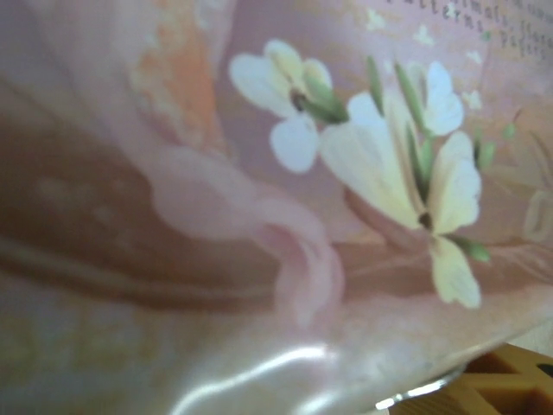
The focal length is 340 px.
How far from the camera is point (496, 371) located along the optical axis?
0.208ft

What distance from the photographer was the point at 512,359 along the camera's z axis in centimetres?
6.5

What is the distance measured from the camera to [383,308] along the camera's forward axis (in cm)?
6.3

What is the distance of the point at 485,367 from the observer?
0.222 ft

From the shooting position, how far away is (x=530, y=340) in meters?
0.202

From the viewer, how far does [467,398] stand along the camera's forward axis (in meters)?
0.054

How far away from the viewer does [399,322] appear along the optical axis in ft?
0.206

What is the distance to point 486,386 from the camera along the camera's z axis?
5.8 cm
